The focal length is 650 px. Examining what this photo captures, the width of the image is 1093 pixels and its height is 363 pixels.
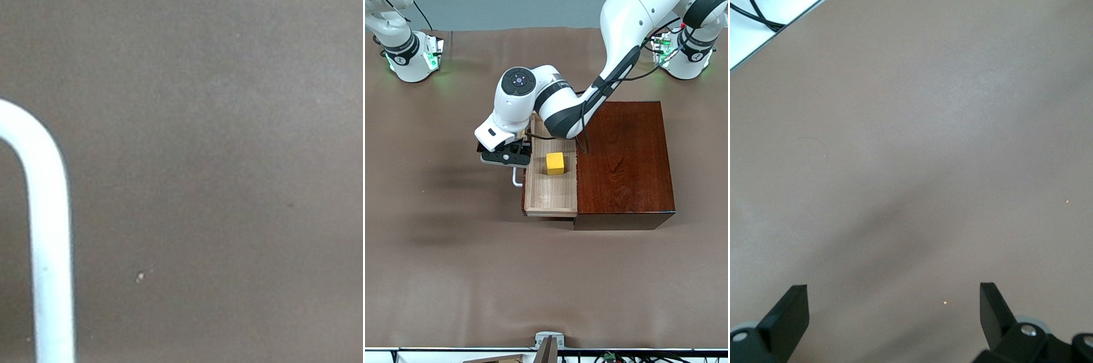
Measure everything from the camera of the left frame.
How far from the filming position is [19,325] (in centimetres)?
29.8

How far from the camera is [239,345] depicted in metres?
0.306

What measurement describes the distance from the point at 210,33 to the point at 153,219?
0.290ft

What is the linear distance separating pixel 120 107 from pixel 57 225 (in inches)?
7.04

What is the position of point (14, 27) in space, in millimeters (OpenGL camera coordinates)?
(-70, 65, -297)

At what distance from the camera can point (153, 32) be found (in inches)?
11.87

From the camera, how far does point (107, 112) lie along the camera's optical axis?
11.81 inches

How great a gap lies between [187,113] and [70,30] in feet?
0.200

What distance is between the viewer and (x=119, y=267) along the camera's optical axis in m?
0.301

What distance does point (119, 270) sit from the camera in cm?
30.1

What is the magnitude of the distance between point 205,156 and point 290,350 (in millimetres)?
103

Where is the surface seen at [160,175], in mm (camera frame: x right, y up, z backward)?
(-9, 2, -302)

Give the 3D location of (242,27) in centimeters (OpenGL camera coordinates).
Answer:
(2.9, 7.1, -30.5)

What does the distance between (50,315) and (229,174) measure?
187 millimetres

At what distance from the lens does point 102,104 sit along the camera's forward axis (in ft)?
0.984

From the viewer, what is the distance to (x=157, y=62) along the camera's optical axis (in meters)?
0.302

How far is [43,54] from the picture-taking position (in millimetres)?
298

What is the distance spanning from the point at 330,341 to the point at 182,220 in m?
0.095
